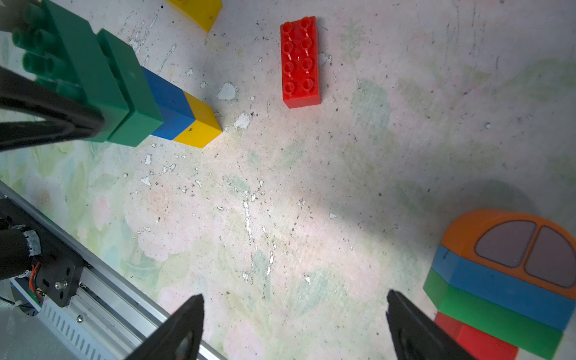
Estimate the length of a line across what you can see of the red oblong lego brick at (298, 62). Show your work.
Real size ≈ 3.1 cm
Edge pixels: (281, 63), (317, 61)
Apparent size = √((317 − 281)² + (63 − 61)²) = 36 px
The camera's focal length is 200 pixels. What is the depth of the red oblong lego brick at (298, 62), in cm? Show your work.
Depth = focal length × real size ÷ apparent size = 200 × 3.1 ÷ 36 = 17.2 cm
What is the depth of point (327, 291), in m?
0.189
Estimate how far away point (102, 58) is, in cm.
11.5
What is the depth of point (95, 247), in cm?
27.4
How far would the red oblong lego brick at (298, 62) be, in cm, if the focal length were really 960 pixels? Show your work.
Depth = focal length × real size ÷ apparent size = 960 × 3.1 ÷ 36 = 82.7 cm
